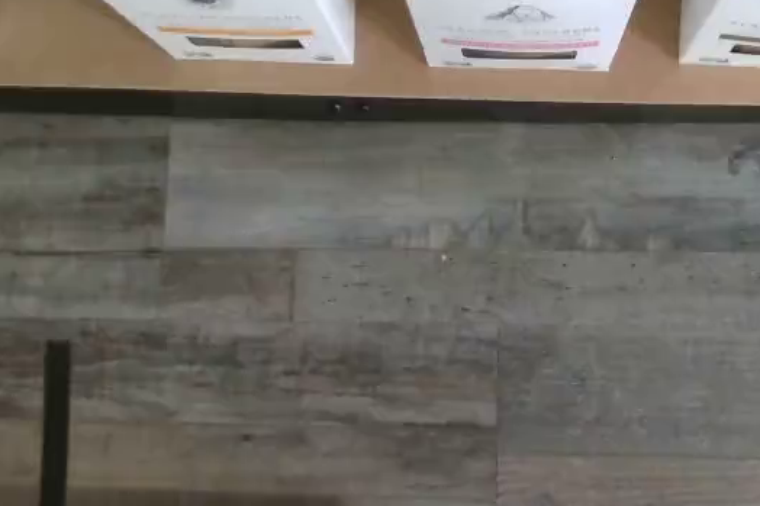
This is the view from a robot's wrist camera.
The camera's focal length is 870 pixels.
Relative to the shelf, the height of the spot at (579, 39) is 7 cm.
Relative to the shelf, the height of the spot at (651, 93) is 0 cm.
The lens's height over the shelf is 57 cm.
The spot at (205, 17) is 8 cm above the shelf.
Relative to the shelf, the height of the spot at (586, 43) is 6 cm.
